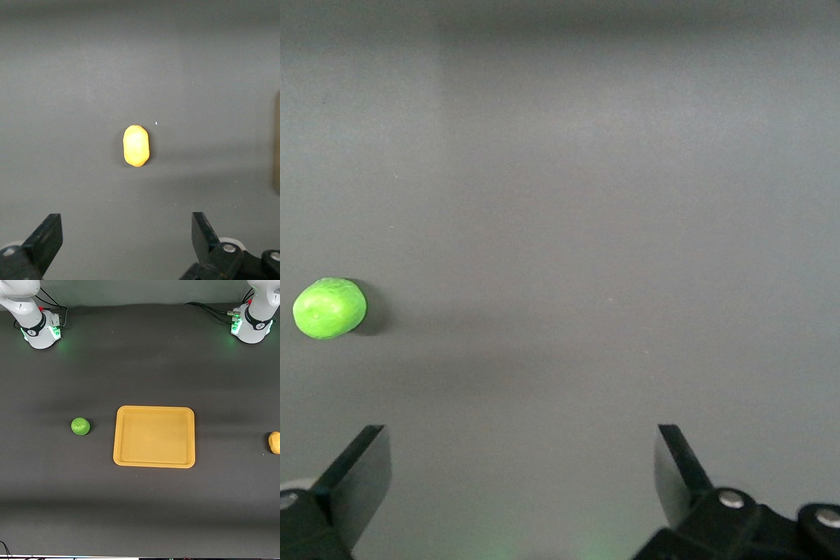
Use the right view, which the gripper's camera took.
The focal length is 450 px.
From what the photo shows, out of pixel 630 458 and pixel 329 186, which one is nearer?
pixel 329 186

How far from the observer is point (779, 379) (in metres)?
0.613

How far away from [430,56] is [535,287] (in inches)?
11.86

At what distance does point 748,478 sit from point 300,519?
0.677 meters

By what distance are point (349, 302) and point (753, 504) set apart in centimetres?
52.5

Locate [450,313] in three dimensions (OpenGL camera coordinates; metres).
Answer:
(-0.142, -0.043, -0.583)

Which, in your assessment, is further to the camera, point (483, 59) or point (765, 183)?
point (765, 183)

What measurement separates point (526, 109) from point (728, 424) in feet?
1.614

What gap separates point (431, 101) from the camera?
1.728ft

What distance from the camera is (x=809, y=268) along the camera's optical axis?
0.581 m

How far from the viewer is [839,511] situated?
3.94 inches

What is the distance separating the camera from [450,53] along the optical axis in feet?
1.695

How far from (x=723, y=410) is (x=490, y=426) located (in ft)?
1.050

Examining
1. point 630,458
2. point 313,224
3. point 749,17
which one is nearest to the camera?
point 749,17

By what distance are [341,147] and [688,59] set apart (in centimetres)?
42.5

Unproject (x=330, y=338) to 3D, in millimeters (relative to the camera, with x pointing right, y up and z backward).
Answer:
(-305, -78, -585)

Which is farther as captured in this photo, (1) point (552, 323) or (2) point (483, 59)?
(1) point (552, 323)

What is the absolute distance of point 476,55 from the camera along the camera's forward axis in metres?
0.518

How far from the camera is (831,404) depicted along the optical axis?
623 mm

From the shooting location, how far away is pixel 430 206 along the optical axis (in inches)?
21.77

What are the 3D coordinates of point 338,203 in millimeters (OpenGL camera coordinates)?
(-275, 95, -549)

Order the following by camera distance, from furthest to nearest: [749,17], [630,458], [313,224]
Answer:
[630,458], [313,224], [749,17]

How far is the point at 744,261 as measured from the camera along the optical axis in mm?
577
